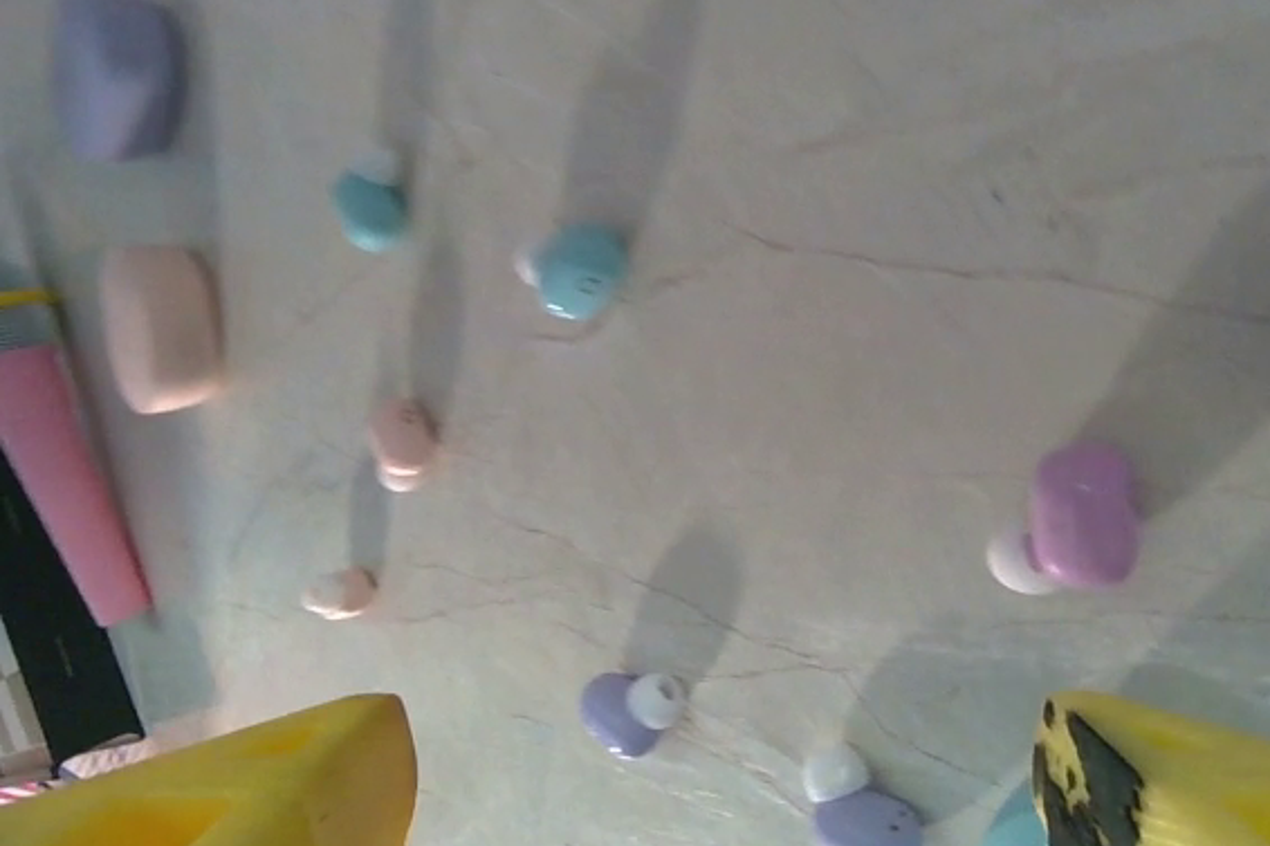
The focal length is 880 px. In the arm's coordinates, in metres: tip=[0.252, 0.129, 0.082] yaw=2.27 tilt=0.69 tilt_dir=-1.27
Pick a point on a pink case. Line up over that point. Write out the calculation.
Pink case: pixel (41, 438)
Spot straight below the gripper: (979, 539)
Offset right in the picture ≈ -0.427 m
Offset up in the picture ≈ -0.037 m (as if seen from straight overhead; perspective puts the point's pixel above the landing spot)
Picture right, in the arm's axes = (cos(yaw), sin(yaw)) = (cos(2.27), sin(2.27)) = (-0.644, 0.765)
Picture up, in the arm's axes = (-sin(yaw), cos(yaw)) = (-0.765, -0.644)
Move = offset right × picture right + offset up × picture up = -0.427 × (-0.644, 0.765) + (-0.037) × (-0.765, -0.644) = (0.303, -0.303) m
Goal = tip + move = (0.252, 0.129) + (0.303, -0.303) = (0.555, -0.174) m
Length of the move = √(0.303² + (-0.303)²) = 0.429 m
Lined up to begin with (within 0.02 m)? 0.429 ≥ 0.02, so no
